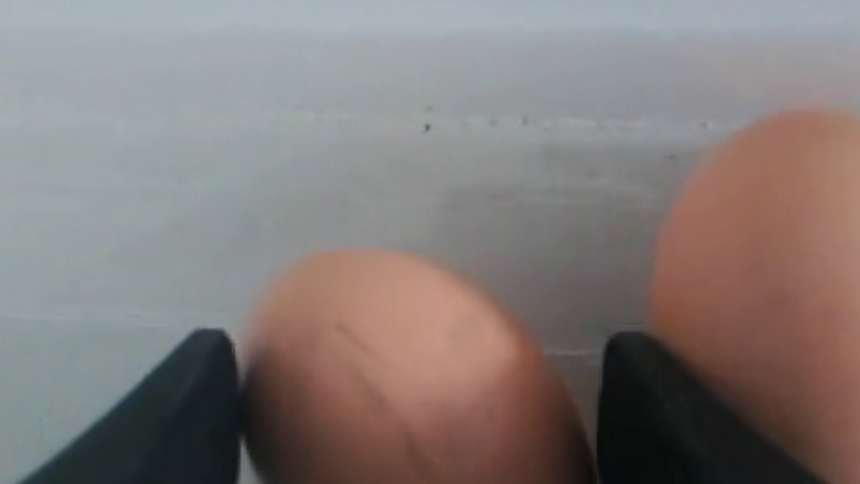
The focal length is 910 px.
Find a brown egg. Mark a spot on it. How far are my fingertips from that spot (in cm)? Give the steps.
Where the fingertips would meet: at (430, 397), depth ~ 12.0 cm
Brown egg: at (419, 445), depth ~ 10.3 cm
Ahead = object depth - fingertip depth = 10.3 - 12.0 = -1.7 cm
Right of the fingertips ~ -0.1 cm
Down from the fingertips ~ 0.1 cm
Total distance = sqrt(ahead**2 + right**2 + down**2) = sqrt((-1.7)**2 + (-0.1)**2 + 0.1**2) = 1.7 cm
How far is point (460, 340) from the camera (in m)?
0.108
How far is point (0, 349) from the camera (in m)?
0.186
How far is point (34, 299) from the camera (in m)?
0.187
